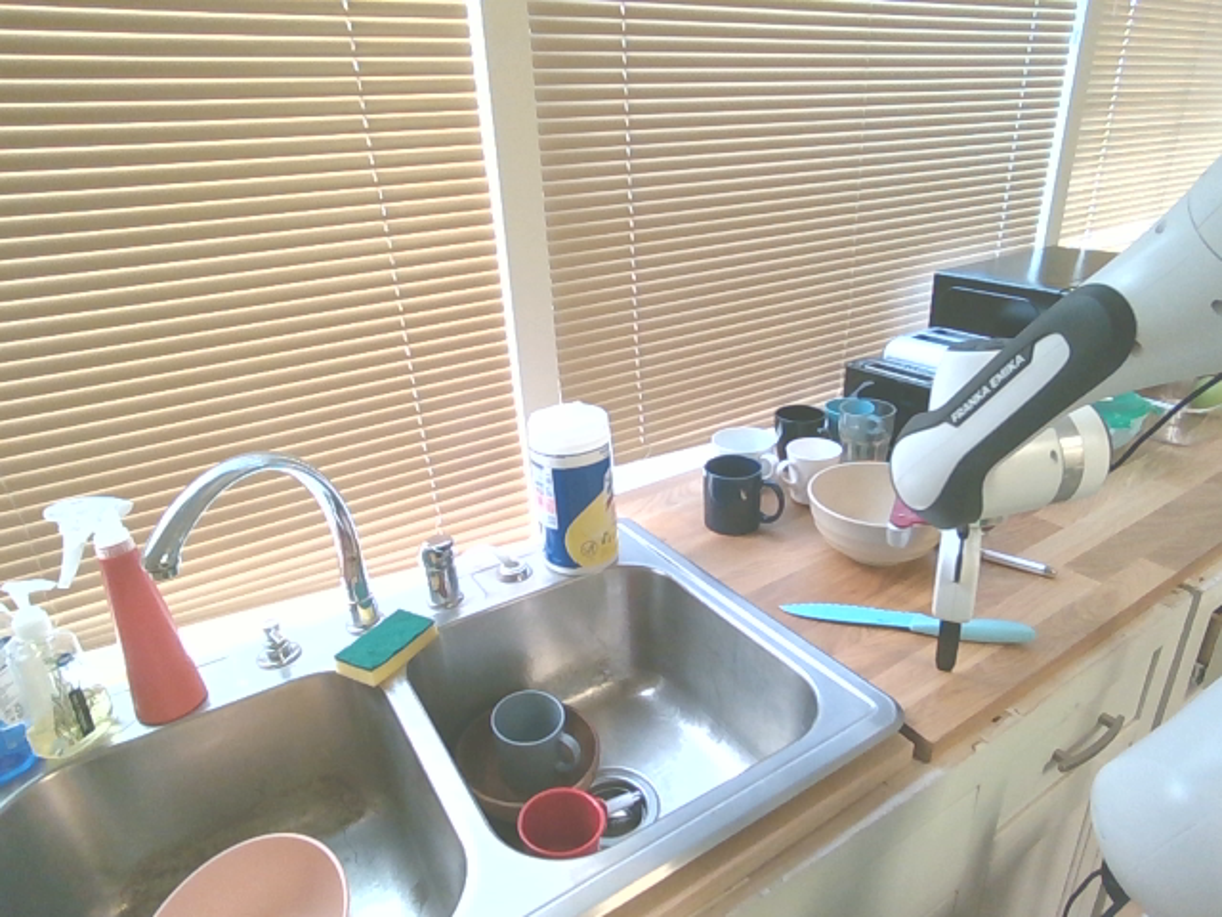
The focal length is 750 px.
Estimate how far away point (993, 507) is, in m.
0.611
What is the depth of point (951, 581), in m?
0.709
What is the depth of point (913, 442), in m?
0.624
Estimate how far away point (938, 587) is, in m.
0.716
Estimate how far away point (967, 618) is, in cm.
71.4
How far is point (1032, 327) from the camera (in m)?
0.509
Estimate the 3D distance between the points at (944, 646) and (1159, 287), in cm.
45.5
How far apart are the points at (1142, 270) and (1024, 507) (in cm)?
22.8
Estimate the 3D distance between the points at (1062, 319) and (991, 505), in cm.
17.8
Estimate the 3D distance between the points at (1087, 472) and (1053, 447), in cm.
3.8
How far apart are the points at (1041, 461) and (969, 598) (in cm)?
16.6
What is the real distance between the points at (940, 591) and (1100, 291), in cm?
33.7
